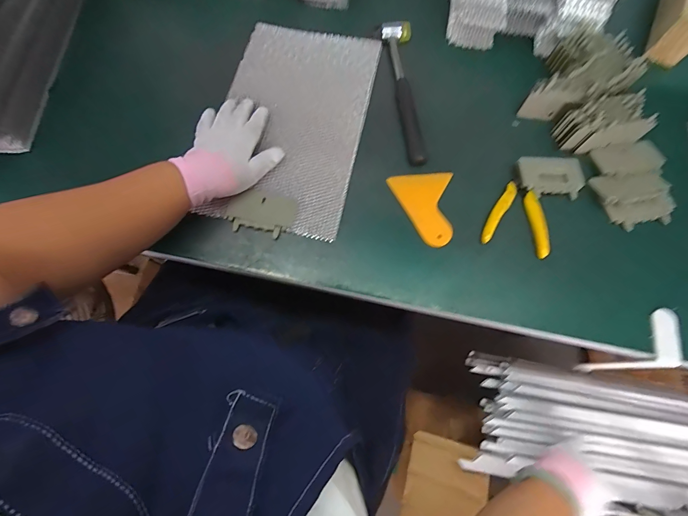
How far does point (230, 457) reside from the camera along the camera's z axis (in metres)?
0.186

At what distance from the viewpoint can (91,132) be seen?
2.832 ft

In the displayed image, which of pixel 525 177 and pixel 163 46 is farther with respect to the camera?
pixel 163 46

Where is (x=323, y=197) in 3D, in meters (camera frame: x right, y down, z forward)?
(-0.027, -0.079, 0.435)

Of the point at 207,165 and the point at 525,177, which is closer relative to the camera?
the point at 207,165

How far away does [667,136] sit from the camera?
468mm

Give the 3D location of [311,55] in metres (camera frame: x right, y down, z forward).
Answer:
(-0.050, -0.314, 0.519)

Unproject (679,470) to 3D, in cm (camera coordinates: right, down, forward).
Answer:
(48.9, 31.1, 48.9)

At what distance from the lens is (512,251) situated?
1.381 feet

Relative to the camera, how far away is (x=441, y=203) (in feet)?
1.439

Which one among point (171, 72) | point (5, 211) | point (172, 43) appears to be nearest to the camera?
point (5, 211)

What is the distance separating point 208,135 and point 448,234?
1.074ft

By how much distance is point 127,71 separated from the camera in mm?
682

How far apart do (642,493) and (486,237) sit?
465mm

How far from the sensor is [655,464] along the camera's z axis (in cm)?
49.4

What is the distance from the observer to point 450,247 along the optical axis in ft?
1.396

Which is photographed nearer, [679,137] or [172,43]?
[679,137]

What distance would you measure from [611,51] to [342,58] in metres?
0.369

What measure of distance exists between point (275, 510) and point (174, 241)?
32.4 cm

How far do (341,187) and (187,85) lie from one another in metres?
0.567

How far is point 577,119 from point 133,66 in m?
0.790

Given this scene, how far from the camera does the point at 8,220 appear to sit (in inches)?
11.63

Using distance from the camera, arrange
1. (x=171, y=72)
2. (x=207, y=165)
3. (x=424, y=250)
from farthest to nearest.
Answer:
(x=171, y=72), (x=424, y=250), (x=207, y=165)
